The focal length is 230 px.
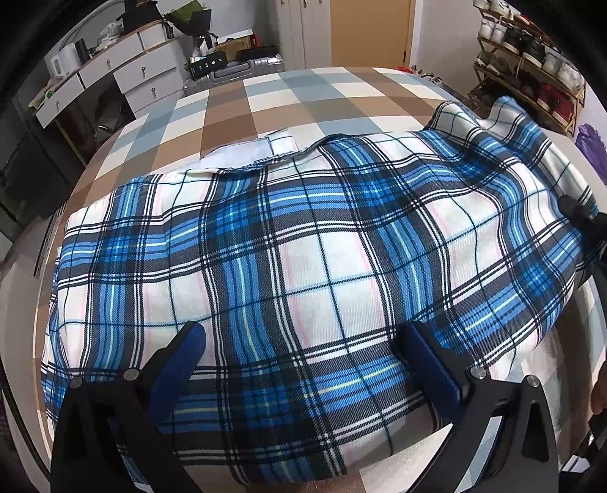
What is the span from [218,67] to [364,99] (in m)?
0.877

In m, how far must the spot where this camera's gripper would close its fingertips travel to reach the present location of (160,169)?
0.210

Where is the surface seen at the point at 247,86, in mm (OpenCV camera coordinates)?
(-90, -280, 293)

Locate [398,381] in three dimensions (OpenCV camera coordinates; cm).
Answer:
(4.3, 5.4, 8.8)

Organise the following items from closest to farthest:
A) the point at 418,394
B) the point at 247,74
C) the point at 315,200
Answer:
the point at 418,394 < the point at 315,200 < the point at 247,74

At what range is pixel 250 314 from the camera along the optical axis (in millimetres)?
102

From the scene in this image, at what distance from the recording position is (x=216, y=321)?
104mm

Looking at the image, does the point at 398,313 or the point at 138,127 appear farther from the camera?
the point at 138,127

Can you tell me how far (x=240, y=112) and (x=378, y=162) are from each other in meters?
0.207

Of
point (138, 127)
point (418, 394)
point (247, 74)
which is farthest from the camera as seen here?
point (247, 74)

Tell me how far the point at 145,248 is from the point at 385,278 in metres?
0.137

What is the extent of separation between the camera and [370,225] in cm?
11.6

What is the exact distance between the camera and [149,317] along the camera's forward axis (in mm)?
104

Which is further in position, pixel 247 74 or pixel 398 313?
pixel 247 74

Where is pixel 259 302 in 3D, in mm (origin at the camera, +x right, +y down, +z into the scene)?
(-20, 19, 102)

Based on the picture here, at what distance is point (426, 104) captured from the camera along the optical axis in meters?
0.255

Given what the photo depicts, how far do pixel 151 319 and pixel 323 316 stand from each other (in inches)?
3.59

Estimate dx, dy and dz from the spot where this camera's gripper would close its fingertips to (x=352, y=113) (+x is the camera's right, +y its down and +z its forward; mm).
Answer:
(57, -204, 97)

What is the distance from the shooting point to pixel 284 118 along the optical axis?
22.5cm

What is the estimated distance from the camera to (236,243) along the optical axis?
0.373ft

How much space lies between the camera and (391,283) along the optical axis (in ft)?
0.342

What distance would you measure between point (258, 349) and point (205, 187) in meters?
0.105

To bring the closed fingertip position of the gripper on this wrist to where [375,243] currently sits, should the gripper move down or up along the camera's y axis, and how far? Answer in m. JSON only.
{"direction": "up", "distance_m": 0.043}

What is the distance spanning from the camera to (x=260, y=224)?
114 mm

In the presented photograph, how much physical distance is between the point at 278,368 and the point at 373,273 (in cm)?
6.1

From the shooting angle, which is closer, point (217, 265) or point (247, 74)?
point (217, 265)

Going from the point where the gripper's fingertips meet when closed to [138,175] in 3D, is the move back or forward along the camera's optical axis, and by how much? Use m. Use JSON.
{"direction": "forward", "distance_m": 0.071}
